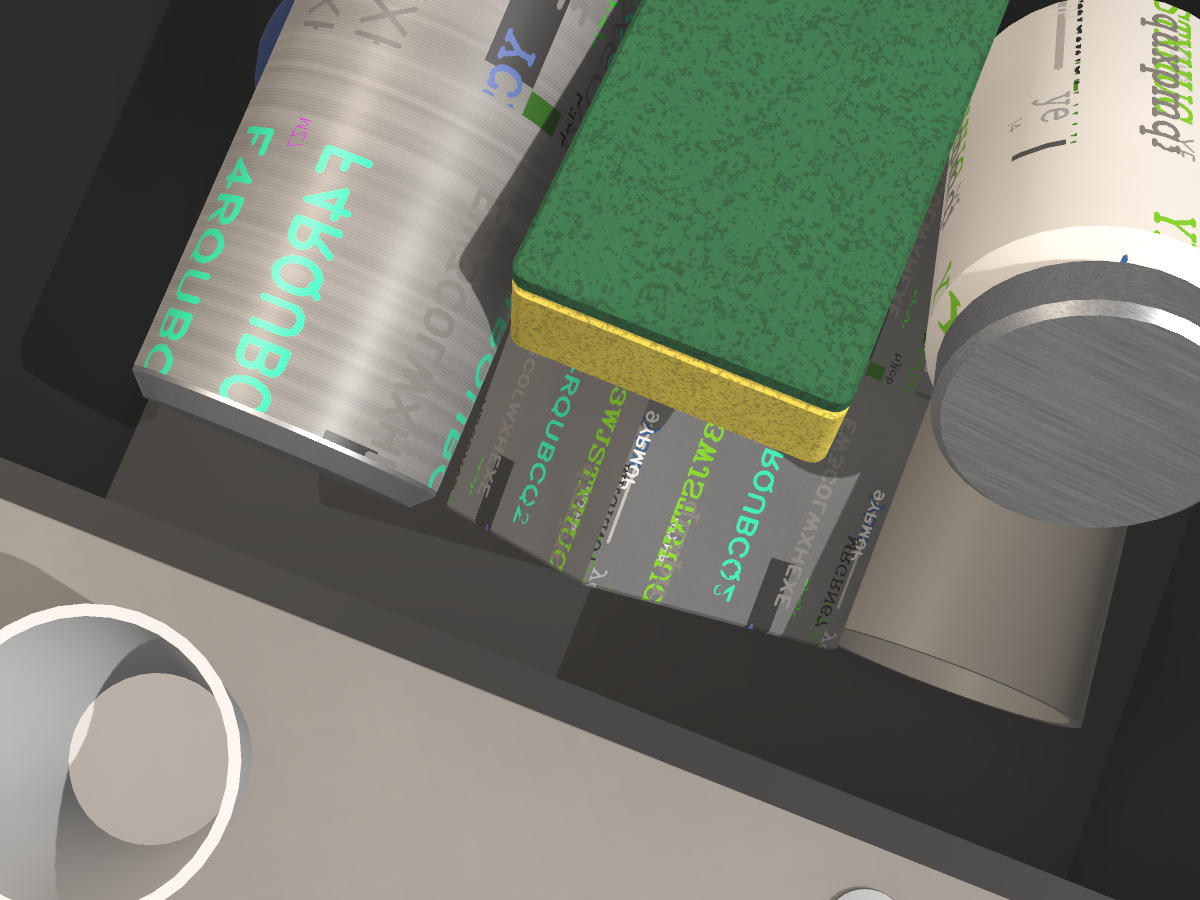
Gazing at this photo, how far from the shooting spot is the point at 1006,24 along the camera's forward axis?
1.407ft

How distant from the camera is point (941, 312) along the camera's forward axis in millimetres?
350

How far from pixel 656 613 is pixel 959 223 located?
0.578 feet

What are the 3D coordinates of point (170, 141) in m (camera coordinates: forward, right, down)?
(0.444, -0.108, -0.077)

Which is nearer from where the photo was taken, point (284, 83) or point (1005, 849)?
point (284, 83)

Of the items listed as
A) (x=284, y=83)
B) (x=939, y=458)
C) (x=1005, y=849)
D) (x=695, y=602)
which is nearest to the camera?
(x=284, y=83)

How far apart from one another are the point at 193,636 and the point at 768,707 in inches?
6.40

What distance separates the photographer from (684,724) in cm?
49.3

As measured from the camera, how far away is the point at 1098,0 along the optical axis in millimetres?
383

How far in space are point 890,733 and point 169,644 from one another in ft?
0.651

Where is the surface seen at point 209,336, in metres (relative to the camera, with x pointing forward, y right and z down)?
(0.335, -0.074, -0.021)

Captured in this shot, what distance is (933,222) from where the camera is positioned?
42.1 cm

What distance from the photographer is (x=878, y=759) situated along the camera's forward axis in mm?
492

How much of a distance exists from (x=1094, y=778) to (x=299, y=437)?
268 millimetres

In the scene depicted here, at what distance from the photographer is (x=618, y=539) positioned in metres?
0.393

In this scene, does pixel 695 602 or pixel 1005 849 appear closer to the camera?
pixel 695 602

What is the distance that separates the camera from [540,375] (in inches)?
16.68
